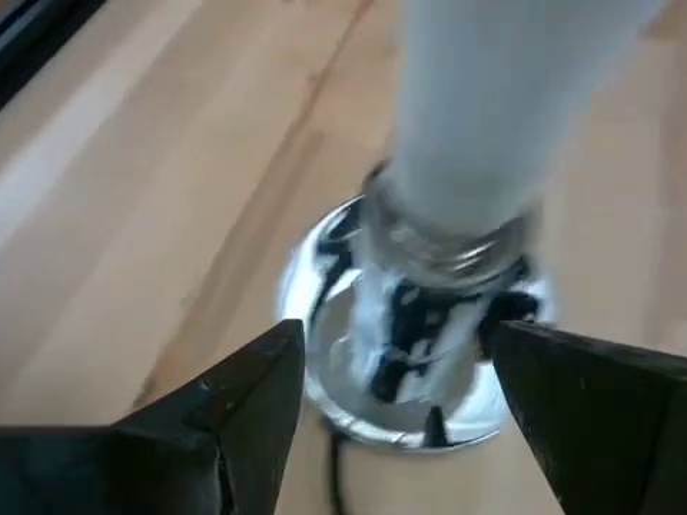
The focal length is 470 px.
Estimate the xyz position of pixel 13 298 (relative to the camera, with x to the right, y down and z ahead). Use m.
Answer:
(-0.130, 0.016, 0.180)

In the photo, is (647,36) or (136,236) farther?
(647,36)

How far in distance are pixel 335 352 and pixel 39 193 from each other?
151 millimetres

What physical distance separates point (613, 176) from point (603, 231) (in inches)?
1.22

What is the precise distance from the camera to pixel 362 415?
0.16m

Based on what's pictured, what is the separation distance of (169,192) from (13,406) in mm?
100

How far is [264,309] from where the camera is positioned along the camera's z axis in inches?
7.00

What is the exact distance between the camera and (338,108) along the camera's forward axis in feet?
0.74

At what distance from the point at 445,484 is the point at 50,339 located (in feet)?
0.50

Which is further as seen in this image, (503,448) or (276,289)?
(276,289)

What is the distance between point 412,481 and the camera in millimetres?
149

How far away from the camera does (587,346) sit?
0.08 meters

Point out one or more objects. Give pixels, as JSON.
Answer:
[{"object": "socket disc", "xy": [404, 344]}]

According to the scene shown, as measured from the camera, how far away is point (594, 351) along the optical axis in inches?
2.91

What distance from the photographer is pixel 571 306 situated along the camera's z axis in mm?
178

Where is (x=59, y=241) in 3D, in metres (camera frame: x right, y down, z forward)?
(-0.119, -0.007, 0.193)

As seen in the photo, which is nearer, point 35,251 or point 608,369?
point 608,369

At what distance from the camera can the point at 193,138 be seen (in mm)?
219
